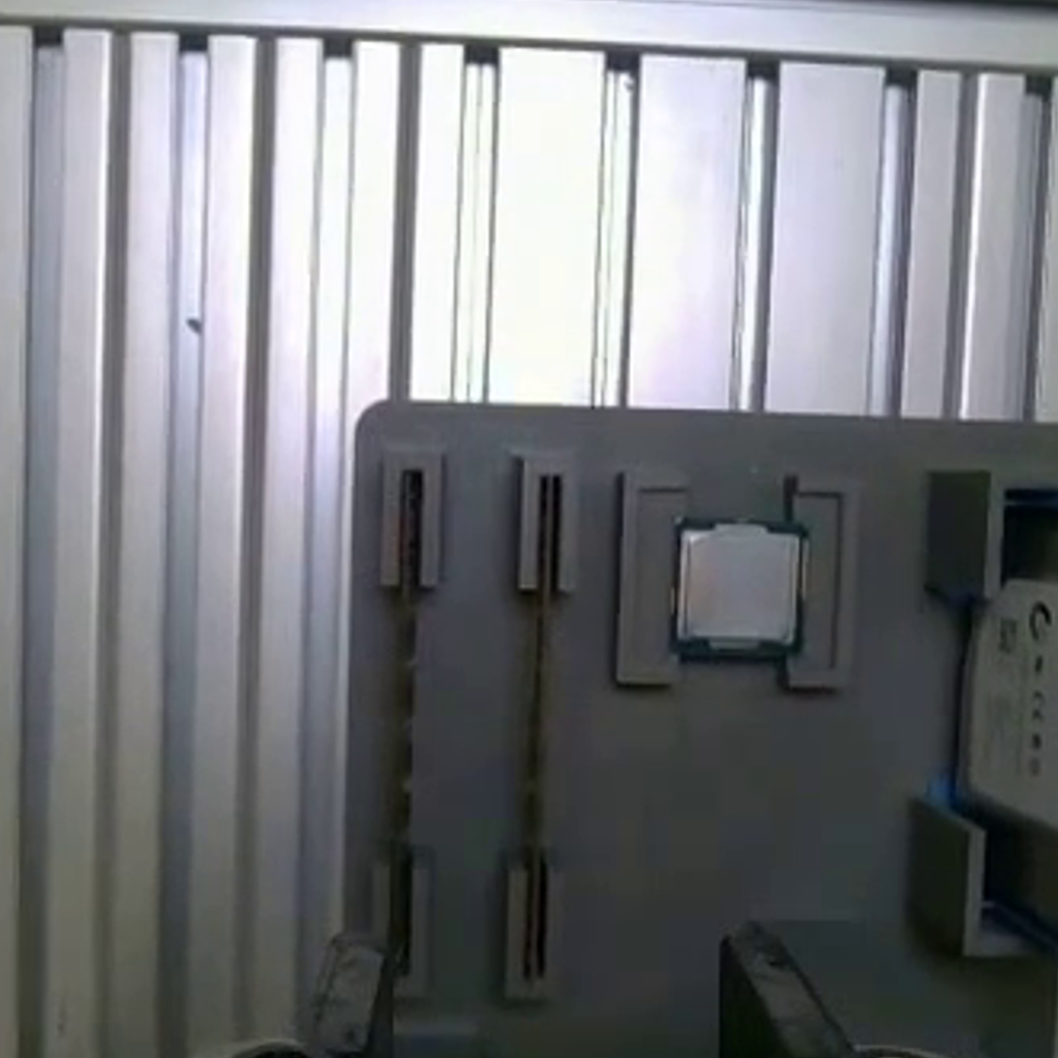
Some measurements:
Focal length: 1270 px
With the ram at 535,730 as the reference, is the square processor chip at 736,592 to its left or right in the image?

right

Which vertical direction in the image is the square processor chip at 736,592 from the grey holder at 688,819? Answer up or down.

up

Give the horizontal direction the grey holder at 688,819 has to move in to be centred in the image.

left

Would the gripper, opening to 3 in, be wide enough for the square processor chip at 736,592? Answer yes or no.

Yes.

